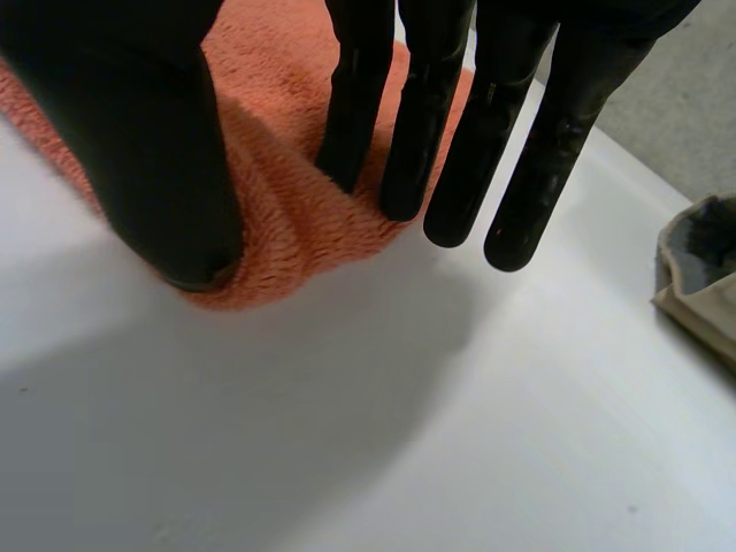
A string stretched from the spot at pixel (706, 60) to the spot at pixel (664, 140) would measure 0.095 metres.
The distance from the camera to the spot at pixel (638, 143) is 0.589 metres.
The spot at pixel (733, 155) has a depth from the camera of 0.535 metres.
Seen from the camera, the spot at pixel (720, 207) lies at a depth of 0.333 metres.
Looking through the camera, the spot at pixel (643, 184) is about 0.477 metres away.
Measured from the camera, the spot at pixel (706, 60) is 0.526 metres away.
